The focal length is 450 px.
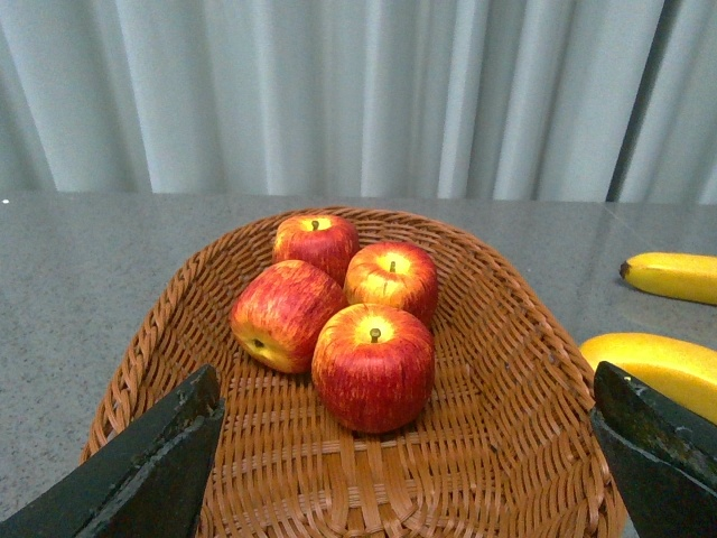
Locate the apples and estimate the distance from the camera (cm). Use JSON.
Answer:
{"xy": [373, 364], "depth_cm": 22.6}

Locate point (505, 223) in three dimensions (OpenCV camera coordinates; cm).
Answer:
(18.9, -6.7, 57.0)

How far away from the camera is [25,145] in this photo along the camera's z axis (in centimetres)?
63.6

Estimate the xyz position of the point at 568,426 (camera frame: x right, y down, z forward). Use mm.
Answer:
(100, 71, 210)

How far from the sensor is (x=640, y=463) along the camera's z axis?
82 mm

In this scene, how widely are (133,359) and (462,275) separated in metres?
0.24

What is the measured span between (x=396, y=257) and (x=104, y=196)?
20.77 inches

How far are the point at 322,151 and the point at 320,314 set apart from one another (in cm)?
42.1

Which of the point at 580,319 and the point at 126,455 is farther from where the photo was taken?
the point at 580,319

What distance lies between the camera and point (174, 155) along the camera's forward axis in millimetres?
618

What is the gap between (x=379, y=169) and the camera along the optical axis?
63.1 cm

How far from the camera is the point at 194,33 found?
565mm

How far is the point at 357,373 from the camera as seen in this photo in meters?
0.23

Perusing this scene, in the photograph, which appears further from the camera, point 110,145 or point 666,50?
point 110,145

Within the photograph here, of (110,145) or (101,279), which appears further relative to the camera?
(110,145)

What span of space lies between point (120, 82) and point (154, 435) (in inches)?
26.09

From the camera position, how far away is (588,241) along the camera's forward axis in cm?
52.0

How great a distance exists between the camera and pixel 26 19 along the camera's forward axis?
53.0 cm
